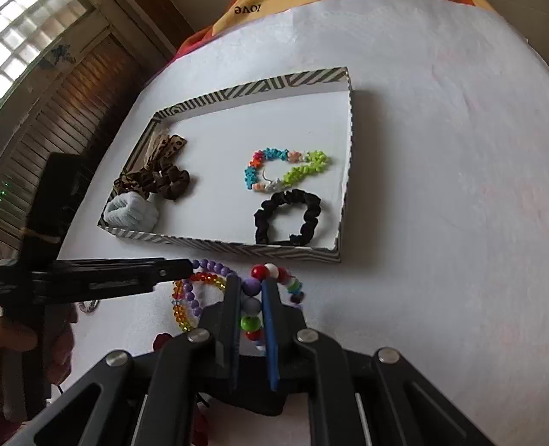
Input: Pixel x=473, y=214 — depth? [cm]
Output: 18.3 centimetres.
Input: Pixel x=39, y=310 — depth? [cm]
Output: 10.7 centimetres.
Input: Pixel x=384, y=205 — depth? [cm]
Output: 22.1 centimetres.
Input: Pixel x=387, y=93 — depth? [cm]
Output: 27.2 centimetres.
